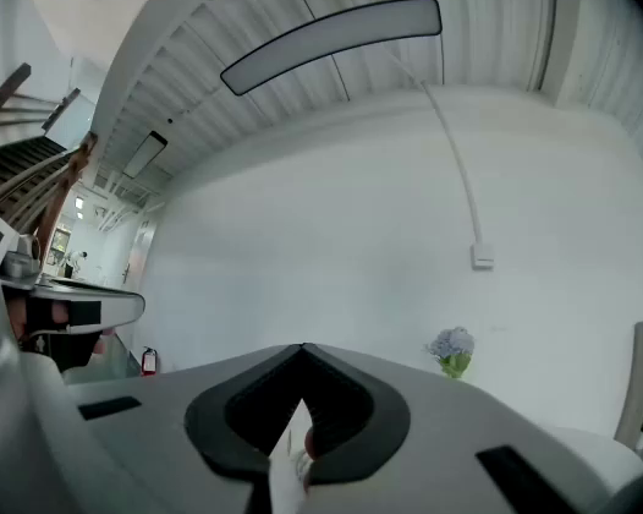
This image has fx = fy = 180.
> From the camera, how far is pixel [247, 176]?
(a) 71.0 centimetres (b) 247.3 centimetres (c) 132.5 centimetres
(c) 132.5 centimetres
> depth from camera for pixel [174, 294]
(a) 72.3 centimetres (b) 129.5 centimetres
(b) 129.5 centimetres
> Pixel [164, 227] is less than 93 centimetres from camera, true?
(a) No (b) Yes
(a) No
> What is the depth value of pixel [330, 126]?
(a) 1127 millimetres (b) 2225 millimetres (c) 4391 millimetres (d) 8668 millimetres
(a) 1127 millimetres
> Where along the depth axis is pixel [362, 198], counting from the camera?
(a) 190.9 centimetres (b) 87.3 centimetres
(b) 87.3 centimetres
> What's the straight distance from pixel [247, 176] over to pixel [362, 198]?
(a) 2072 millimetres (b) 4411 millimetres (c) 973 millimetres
(c) 973 millimetres
